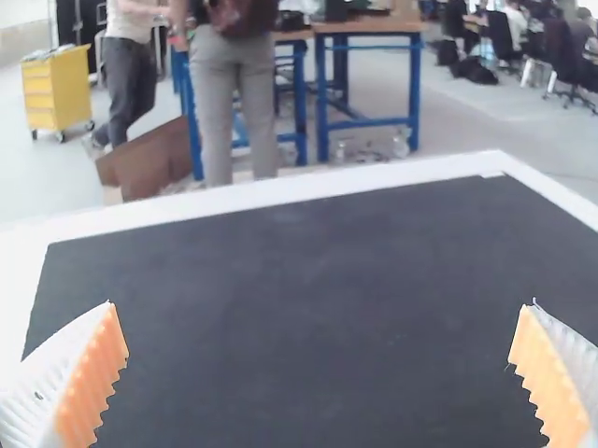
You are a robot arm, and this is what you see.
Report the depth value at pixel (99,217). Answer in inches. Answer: approximately 38.1 inches
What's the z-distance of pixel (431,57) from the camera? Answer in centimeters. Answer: approximately 762.9 centimeters
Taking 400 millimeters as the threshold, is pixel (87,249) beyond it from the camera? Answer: yes
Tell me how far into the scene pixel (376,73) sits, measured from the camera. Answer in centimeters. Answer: approximately 618.0 centimeters
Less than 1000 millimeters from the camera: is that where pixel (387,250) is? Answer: yes
